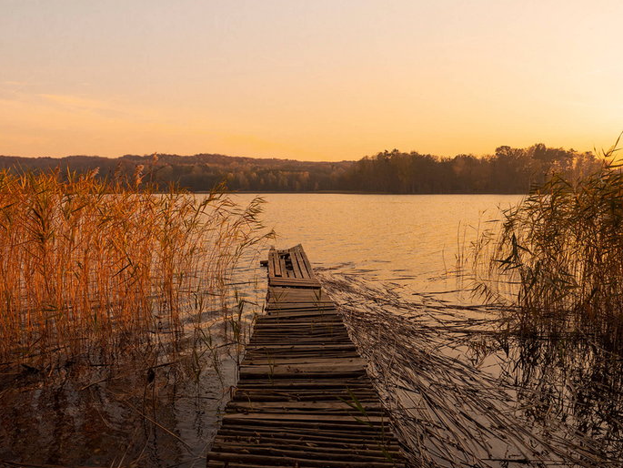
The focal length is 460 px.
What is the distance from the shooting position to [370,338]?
6.67 meters

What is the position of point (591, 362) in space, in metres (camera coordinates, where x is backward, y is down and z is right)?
(-6.02, 1.71, 3.72)

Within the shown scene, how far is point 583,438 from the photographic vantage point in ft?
13.5

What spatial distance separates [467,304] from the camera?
30.3ft

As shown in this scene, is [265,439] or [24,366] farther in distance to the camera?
[24,366]

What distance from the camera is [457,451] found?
3767 millimetres

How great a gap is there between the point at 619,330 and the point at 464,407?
3.05m

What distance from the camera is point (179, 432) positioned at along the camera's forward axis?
4.25 m

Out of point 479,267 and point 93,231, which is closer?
point 93,231

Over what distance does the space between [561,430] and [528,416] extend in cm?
33

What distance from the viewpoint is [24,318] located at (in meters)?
7.06

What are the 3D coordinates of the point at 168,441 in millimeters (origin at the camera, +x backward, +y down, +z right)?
(-4076, 1820, -1254)

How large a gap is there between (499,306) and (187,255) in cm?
586

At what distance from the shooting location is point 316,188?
68928mm

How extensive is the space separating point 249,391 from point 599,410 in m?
3.71

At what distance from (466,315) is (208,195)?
16.6 ft

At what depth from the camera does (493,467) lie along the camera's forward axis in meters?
3.57

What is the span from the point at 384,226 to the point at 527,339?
1869 cm

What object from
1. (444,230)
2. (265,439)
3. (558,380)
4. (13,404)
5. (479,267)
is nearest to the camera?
(265,439)

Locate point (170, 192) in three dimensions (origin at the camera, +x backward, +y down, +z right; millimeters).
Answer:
(-7665, -673, -2299)

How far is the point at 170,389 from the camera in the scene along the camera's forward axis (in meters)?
5.19

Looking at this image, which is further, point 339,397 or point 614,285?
point 614,285

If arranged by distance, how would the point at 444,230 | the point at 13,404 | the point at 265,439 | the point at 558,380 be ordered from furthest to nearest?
1. the point at 444,230
2. the point at 558,380
3. the point at 13,404
4. the point at 265,439
